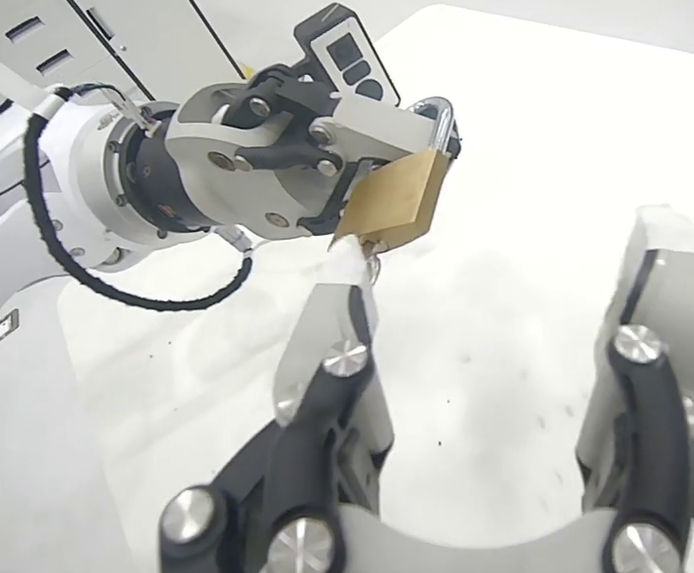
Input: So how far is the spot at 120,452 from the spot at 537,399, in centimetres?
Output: 31.6 cm
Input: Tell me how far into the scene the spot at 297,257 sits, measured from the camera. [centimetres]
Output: 43.8 cm
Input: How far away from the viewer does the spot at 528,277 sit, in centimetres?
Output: 31.7 cm
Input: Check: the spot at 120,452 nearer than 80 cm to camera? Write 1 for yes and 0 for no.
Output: 1
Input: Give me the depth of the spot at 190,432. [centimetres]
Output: 38.0 cm
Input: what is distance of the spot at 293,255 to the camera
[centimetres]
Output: 44.2 cm
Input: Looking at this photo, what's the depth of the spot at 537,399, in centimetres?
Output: 26.9 cm
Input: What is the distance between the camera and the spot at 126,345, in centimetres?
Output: 47.2 cm
